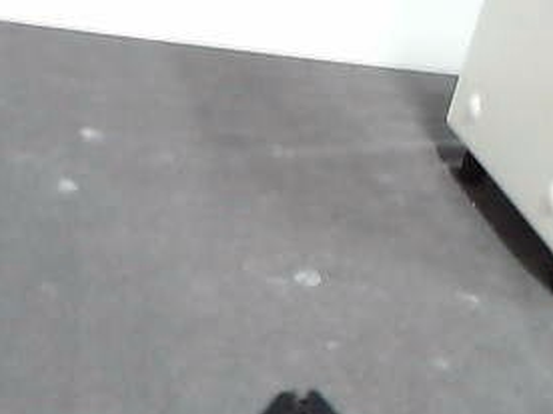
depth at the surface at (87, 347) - 0.405 m.
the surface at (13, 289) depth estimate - 0.432 m.
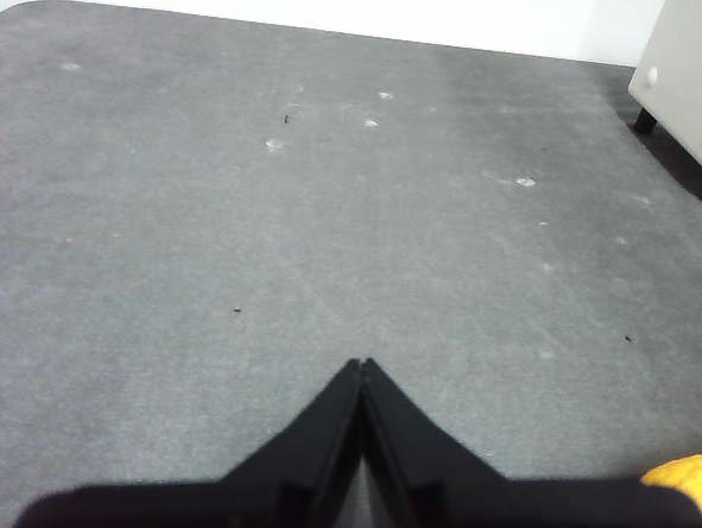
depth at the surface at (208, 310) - 0.291 m.
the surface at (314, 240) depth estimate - 0.349 m.
